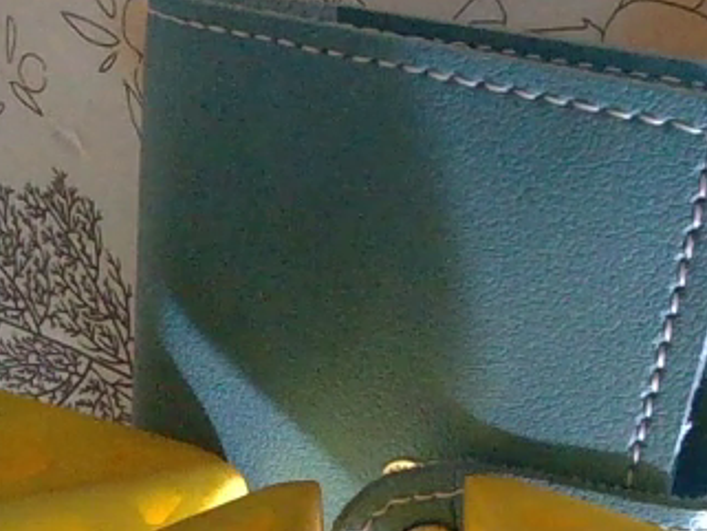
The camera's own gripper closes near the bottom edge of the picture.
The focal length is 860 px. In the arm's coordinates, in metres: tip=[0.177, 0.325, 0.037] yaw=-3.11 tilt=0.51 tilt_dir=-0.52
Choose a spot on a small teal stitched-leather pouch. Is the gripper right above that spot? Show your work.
Small teal stitched-leather pouch: at (443, 219)
Going straight down, the gripper lands at: (394, 523)
Error right in the image ≈ 0.005 m
Error up in the image ≈ 0.033 m
Image right, in the arm's axes = (cos(yaw), sin(yaw)) = (cos(-3.11), sin(-3.11)) = (-1.000, -0.032)
Image up, in the arm's axes = (-sin(yaw), cos(yaw)) = (0.032, -1.000)
Move = error right * image right + error up * image up = 0.005 * (-1.000, -0.032) + 0.033 * (0.032, -1.000) = (-0.004, -0.033) m
Goal = tip + move = (0.177, 0.325) + (-0.004, -0.033) = (0.173, 0.292) m
Length of the move = sqrt((-0.004)^2 + (-0.033)^2) = 0.033 m
Lined up (within 0.02 m)? 0.033 >= 0.02, so no
